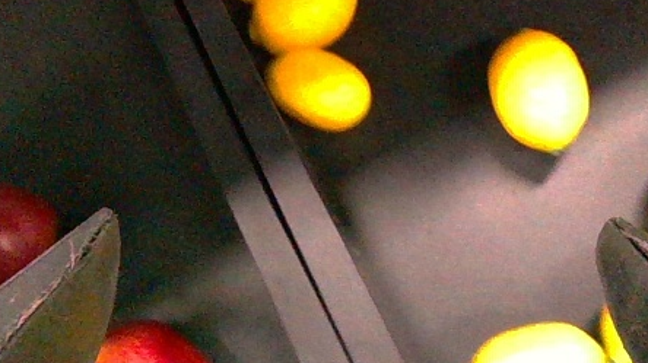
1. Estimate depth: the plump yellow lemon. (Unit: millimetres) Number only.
388
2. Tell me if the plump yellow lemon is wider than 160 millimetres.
no
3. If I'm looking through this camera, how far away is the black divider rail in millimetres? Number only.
393
